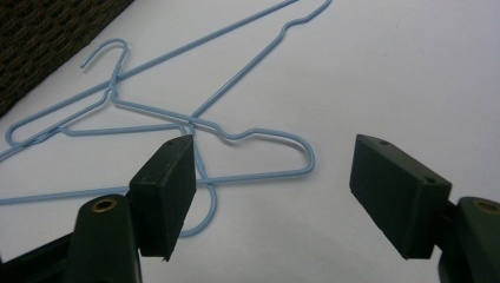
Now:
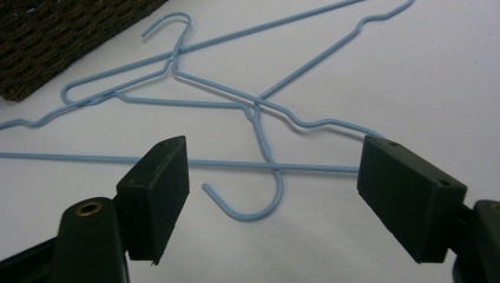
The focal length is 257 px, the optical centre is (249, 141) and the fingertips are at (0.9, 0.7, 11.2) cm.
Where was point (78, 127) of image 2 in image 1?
[25, 168]
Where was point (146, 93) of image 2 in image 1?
[89, 125]
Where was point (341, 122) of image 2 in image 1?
[265, 130]
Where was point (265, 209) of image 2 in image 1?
[201, 223]
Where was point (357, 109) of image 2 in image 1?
[282, 114]
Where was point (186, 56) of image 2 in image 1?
[125, 82]
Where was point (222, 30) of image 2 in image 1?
[157, 51]
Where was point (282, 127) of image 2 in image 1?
[215, 142]
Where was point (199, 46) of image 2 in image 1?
[137, 70]
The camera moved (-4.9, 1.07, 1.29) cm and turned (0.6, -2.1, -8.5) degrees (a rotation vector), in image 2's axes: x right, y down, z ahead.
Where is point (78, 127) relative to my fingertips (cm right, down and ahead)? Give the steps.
Match in image 1: (25, 168)
Lens distortion: small
With the camera's turn undone = (25, 168) rotated by (-0.6, 2.1, 8.5) degrees = (39, 138)
Parallax in x = 39 - 78 = -39 px
Pixels from centre = 39 - 249 = -210 px
Depth = (focal length * move right - pixels from centre * move ahead) / parallax = (257 * (-4.9) - (-210) * 1.29) / (-39) = (-1259.3 - (-270.9)) / (-39) = -988.4 / (-39) = 25.3 cm
Right of the camera: about -17.0 cm
Down from the camera: about -1.3 cm
Offset = (right, down, depth) - fingertips = (-17.0, -1.3, 25.3) - (0.9, 0.7, 11.2) = (-17.9, -2.0, 14.1) cm
Would closing now pinch that exact spot? no
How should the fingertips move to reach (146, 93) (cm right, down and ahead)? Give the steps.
Match in image 1: (89, 125)
Lens distortion: small
With the camera's turn undone = (89, 125) rotated by (-0.6, 2.1, 8.5) degrees = (106, 106)
Parallax in x = 106 - 146 = -40 px
Pixels from centre = 106 - 249 = -143 px
Depth = (focal length * move right - pixels from centre * move ahead) / parallax = (257 * (-4.9) - (-143) * 1.29) / (-40) = (-1259.3 - (-184.47)) / (-40) = -1074.83 / (-40) = 26.9 cm
Right of the camera = (x - centre x) * depth / focal length = (146 - 249) * 26.9 / 257 = -10.8 cm
Down from the camera = (y - centre y) * depth / focal length = (93 - 141) * 26.9 / 257 = -5.0 cm
Offset = (right, down, depth) - fingertips = (-10.8, -5.0, 26.9) - (0.9, 0.7, 11.2) = (-11.7, -5.7, 15.7) cm
Would closing now pinch that exact spot? no
